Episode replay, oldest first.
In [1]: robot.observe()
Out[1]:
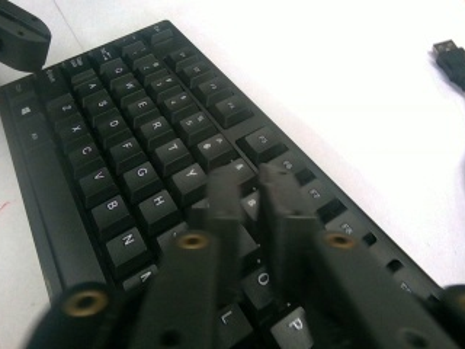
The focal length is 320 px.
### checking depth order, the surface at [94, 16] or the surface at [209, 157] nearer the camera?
the surface at [209, 157]

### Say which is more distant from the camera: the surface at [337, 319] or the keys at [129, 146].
the keys at [129, 146]

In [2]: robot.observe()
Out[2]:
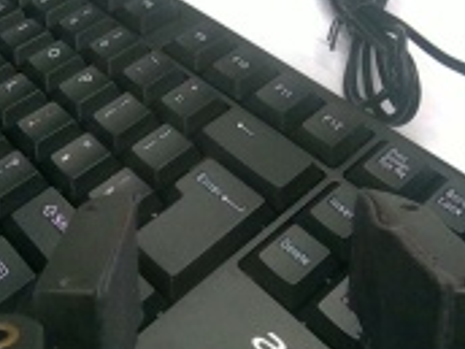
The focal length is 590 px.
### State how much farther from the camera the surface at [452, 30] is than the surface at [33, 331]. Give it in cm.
~17.7 cm

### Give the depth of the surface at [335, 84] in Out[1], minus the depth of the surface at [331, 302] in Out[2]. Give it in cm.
7.6 cm

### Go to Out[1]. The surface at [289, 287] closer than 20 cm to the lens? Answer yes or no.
yes

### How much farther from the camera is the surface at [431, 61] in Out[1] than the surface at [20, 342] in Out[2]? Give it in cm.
16.1 cm

